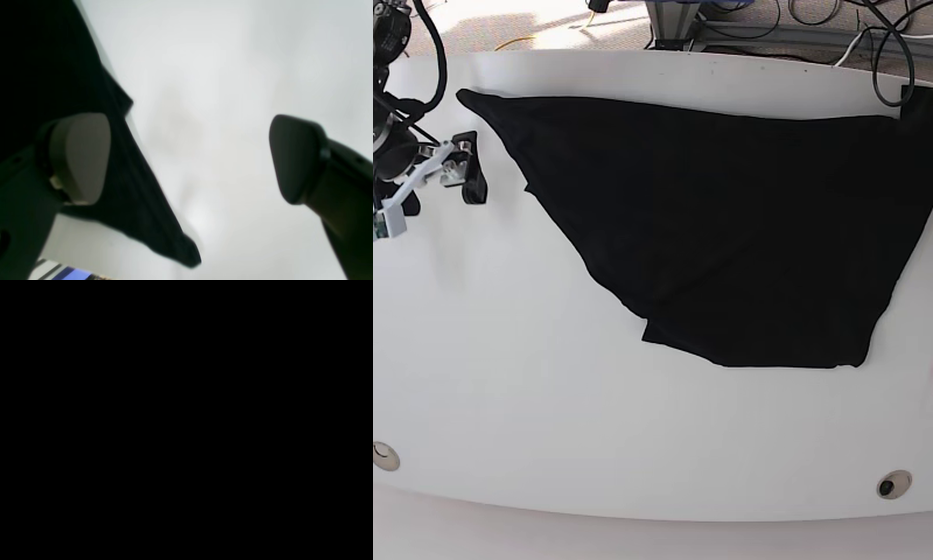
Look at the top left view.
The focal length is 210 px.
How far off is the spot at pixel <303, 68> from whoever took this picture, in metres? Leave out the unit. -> 0.233
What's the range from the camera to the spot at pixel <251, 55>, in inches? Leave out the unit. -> 9.4
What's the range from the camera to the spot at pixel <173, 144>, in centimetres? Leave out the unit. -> 25.6
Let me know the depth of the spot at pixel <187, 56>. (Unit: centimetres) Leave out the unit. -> 24.8
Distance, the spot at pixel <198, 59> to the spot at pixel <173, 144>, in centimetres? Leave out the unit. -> 10.3
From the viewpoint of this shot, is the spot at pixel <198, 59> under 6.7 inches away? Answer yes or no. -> No
